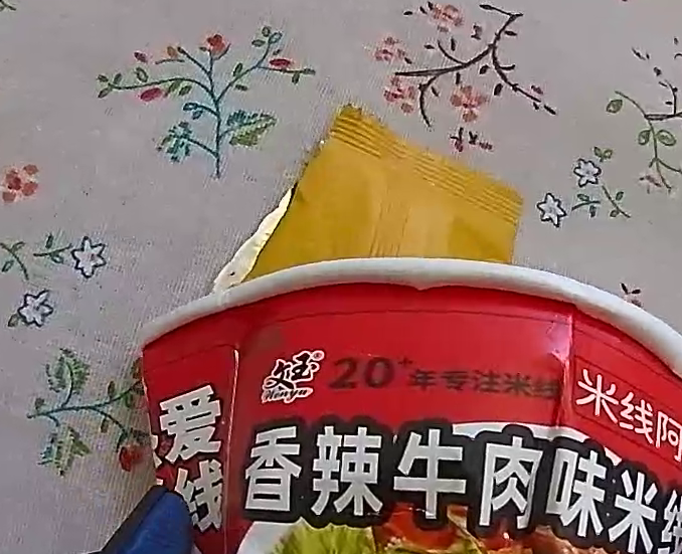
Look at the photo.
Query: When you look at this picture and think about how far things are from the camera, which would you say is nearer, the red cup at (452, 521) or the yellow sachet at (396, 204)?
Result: the red cup
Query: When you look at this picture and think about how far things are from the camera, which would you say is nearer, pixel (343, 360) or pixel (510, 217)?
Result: pixel (343, 360)
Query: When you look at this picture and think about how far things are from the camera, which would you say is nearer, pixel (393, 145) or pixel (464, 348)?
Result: pixel (464, 348)
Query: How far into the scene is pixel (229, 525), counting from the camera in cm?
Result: 9.3cm
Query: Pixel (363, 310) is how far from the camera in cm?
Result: 9.6cm
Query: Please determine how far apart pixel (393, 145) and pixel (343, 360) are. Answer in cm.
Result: 8.6cm
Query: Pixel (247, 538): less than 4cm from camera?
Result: no
